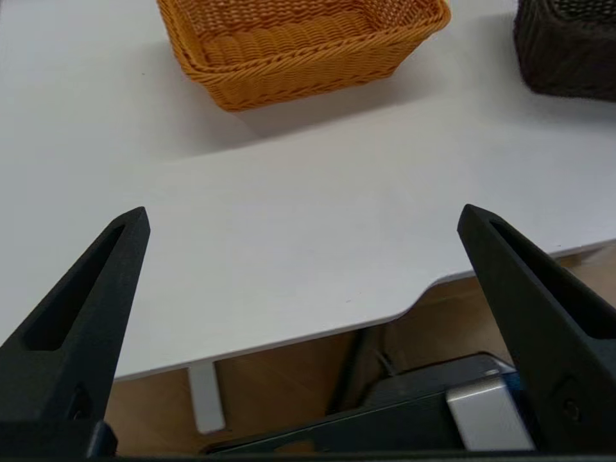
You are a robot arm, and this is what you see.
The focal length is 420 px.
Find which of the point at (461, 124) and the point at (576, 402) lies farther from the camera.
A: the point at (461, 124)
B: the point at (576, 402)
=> A: the point at (461, 124)
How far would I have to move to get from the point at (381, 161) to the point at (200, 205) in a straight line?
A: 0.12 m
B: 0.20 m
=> B: 0.20 m
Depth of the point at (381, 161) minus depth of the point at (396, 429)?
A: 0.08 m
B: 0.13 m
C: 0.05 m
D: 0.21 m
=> B: 0.13 m
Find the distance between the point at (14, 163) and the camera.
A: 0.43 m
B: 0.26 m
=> A: 0.43 m
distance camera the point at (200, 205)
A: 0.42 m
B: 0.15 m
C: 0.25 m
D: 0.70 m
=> A: 0.42 m
